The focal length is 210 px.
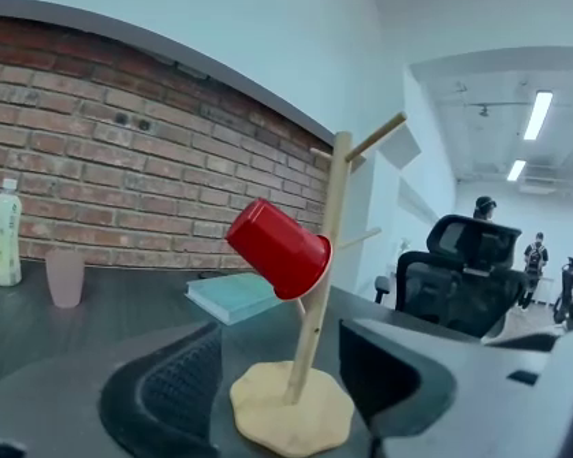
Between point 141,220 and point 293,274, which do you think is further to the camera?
point 141,220

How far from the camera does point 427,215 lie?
270.7 centimetres

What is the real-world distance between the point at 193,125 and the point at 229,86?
21.7cm

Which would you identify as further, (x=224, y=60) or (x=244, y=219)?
(x=224, y=60)

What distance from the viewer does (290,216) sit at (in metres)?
0.976

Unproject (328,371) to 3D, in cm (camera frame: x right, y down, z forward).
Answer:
(7.3, 24.3, 31.3)

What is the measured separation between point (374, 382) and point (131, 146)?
0.722 m

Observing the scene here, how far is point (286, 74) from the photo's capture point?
0.663m

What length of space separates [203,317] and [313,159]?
89.0 centimetres

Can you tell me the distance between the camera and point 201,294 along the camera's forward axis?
45.3cm

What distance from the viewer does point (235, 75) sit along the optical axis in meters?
0.561

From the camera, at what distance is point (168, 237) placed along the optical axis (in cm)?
62.0

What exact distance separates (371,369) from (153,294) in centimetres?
52.8

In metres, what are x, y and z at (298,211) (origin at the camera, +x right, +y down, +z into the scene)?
(0.061, -0.087, 1.007)

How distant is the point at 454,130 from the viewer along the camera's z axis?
288.5 centimetres

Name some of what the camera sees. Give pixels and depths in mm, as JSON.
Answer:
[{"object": "mug tree", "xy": [317, 279], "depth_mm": 172}, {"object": "red cup", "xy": [279, 246], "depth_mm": 164}]

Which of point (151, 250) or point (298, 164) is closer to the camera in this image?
point (151, 250)

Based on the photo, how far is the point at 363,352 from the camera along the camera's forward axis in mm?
73
